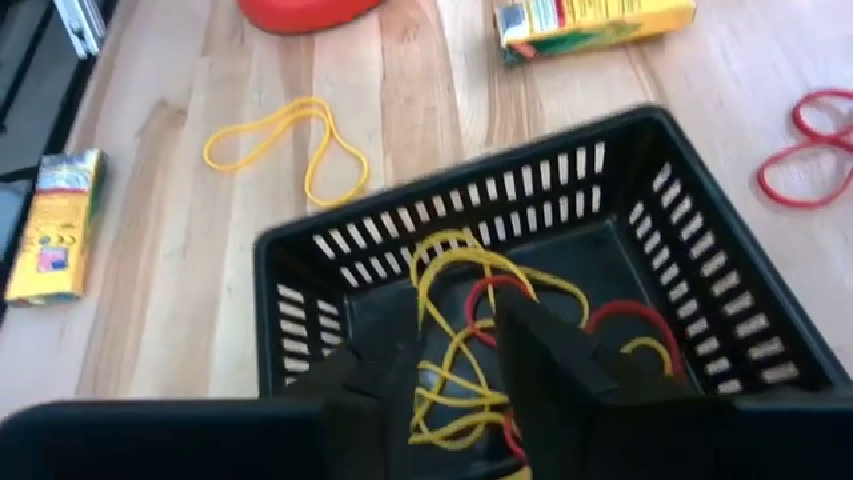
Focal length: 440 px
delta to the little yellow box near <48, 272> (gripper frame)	left 21.5 centimetres / down 4.4 centimetres / forward 11.5 centimetres
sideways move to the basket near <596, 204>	right 6.3 centimetres
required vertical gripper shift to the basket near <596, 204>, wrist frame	up 0.3 centimetres
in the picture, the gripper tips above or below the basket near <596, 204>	below
